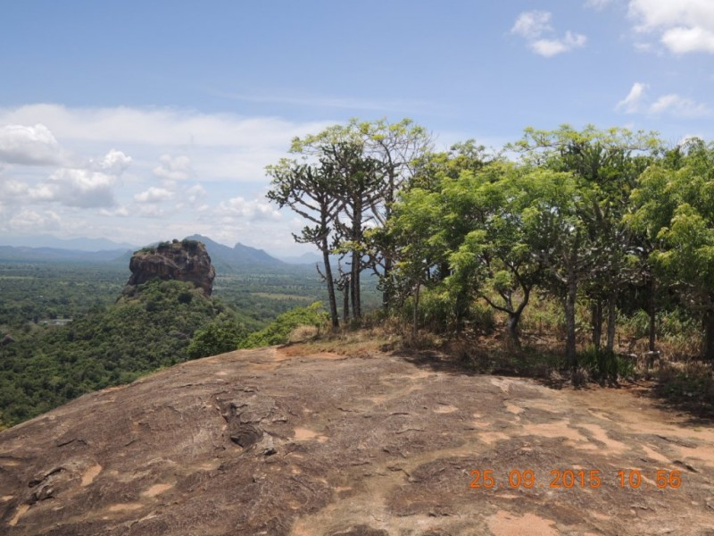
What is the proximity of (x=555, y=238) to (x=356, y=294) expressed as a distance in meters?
11.4

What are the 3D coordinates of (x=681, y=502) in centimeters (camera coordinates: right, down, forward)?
(399, 288, 576)

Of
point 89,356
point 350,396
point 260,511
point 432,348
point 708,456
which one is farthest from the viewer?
point 89,356

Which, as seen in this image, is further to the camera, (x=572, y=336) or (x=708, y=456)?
(x=572, y=336)

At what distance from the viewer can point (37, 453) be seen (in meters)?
8.54

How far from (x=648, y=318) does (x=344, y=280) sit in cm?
1233

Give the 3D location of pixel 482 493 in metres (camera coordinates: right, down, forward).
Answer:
(1.63, 2.94, 6.11)

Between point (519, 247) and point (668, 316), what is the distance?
32.6 ft

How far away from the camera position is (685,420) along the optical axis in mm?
9336

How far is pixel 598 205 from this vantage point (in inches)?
542

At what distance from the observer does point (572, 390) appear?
11422mm

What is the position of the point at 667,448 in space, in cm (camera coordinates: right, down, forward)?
(495, 288, 748)

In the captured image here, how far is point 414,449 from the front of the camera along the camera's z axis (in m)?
7.56

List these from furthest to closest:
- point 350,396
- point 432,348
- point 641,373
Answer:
point 432,348
point 641,373
point 350,396

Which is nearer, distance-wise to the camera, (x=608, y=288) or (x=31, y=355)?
(x=608, y=288)

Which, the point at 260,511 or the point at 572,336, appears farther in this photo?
the point at 572,336

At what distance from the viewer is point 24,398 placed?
54406mm

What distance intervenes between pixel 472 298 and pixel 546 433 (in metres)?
7.96

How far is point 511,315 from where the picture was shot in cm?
1559

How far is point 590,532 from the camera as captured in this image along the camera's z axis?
5.15 m

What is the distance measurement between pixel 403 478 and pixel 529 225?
27.0ft

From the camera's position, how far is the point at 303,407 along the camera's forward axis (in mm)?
9492

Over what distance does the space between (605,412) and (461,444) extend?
4022 millimetres
